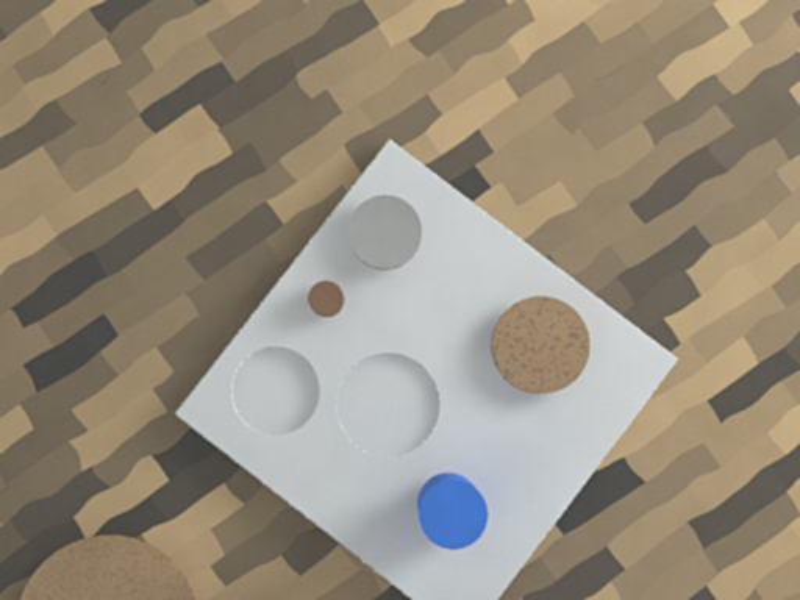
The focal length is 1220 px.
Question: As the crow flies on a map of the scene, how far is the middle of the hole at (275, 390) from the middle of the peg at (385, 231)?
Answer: Roughly 9.6 cm.

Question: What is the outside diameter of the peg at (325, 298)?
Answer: Roughly 1.8 cm.

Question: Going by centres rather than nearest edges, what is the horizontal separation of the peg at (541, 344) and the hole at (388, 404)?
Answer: Roughly 8.1 cm.

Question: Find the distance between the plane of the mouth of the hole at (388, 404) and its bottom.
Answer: Roughly 0.4 cm.

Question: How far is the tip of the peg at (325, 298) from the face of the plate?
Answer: Roughly 1.1 cm.

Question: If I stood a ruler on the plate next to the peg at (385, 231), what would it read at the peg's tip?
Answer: Roughly 0.9 cm.

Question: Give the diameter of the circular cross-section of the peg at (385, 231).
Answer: Roughly 3.7 cm.

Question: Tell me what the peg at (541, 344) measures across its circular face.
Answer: Roughly 4.8 cm.

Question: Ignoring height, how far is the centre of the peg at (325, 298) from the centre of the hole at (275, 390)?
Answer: Roughly 5.2 cm.

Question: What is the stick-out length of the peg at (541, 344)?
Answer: Roughly 0.9 cm.

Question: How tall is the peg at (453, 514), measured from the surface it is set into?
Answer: Roughly 5.4 cm.

